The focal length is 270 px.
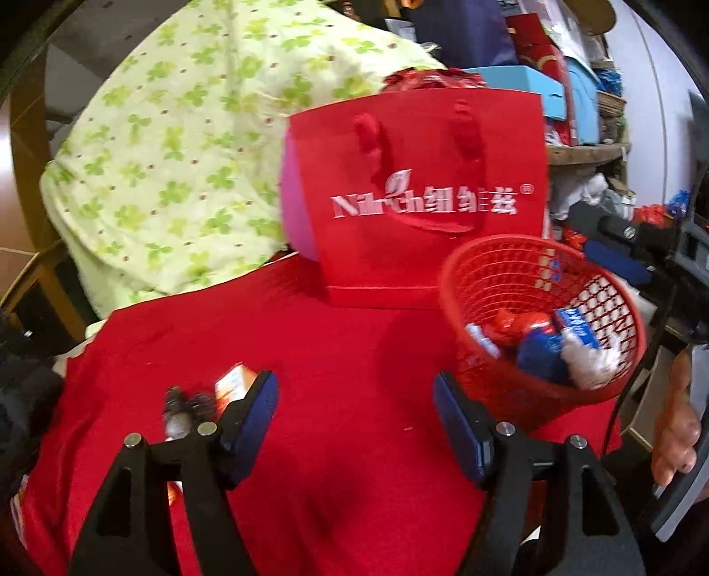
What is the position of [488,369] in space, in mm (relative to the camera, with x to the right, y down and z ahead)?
(103, 50, 185)

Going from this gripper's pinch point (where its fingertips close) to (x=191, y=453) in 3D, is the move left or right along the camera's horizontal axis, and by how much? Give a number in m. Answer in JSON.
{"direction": "left", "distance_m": 0.048}

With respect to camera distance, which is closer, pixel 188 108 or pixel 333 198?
pixel 333 198

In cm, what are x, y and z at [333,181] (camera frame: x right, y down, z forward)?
(-2.9, -17.2, 35.6)

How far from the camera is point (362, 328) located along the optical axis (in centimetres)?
43.3

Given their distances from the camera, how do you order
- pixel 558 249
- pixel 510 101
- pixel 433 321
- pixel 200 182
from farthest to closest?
pixel 200 182 > pixel 433 321 > pixel 558 249 > pixel 510 101

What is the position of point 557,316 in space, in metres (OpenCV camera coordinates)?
(0.254, 0.016, 0.270)

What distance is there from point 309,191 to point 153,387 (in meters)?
0.48

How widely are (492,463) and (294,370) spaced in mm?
357

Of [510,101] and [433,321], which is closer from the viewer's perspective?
[510,101]

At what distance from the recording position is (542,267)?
30.0cm

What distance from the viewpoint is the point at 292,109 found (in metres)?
0.59

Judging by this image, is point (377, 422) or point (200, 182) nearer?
point (377, 422)

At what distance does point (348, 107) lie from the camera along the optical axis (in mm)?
282

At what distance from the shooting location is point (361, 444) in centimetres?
27.7

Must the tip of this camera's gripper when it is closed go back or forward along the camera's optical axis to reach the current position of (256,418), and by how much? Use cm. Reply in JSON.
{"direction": "back", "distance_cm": 4.4}

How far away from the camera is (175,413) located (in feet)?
1.02

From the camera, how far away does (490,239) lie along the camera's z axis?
298 mm

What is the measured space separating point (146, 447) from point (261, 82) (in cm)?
85.8

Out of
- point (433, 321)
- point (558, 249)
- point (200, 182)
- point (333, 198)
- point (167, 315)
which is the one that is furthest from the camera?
point (200, 182)

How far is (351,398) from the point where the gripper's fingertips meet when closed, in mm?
219

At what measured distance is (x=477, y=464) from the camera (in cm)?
6.5

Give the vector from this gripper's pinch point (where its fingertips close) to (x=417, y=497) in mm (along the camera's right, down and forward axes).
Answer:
(63, 157, 84)

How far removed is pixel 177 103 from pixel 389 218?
3.170ft

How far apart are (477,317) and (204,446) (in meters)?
0.35

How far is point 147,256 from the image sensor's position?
2.341 feet

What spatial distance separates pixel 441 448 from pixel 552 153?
0.62 m
